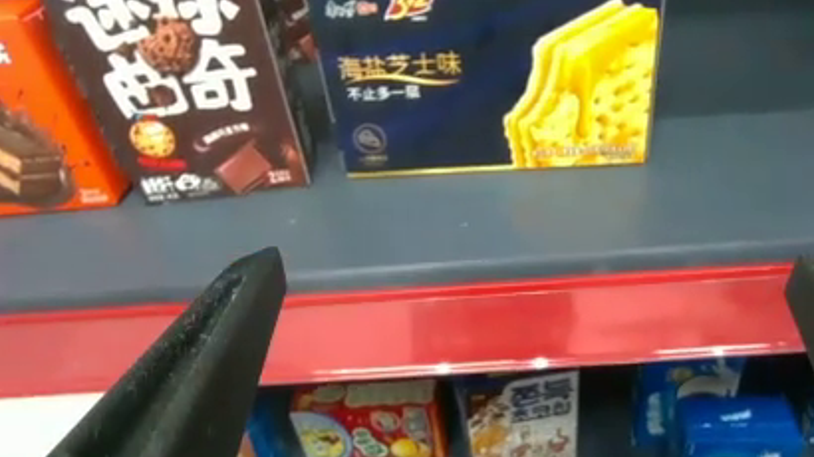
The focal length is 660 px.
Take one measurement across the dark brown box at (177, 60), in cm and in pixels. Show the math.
Physical span ~ 9.4 cm
Opposite edges: (80, 86), (274, 36)
Apparent span = sqrt((274 - 80)**2 + (86 - 36)**2) = 200 px
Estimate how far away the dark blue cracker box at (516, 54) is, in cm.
30.6
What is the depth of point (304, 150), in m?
0.33
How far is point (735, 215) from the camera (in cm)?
30.5
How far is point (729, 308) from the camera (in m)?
0.29
